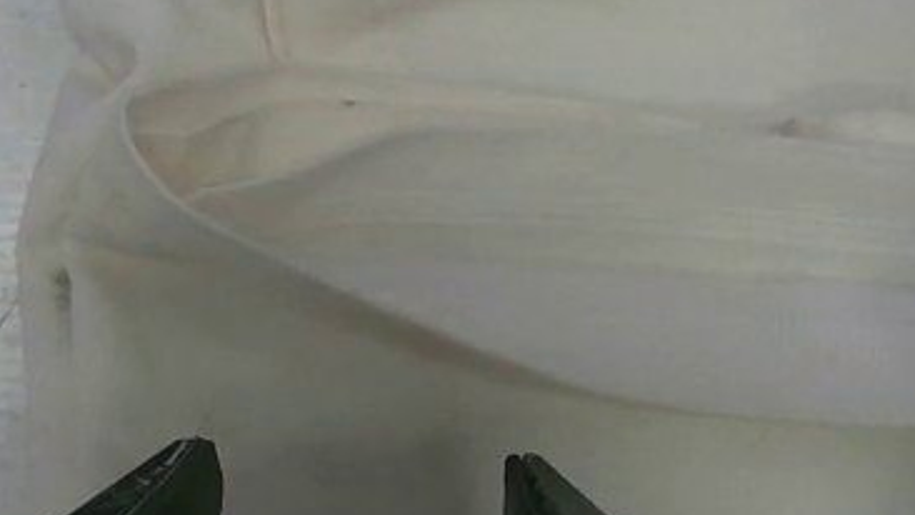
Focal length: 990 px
> Does reaching the white cloth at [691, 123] mean moving the hand left or right?
right
> I'd like the distance from the camera to the white cloth. In centimeters, please. No need to be exact.
20
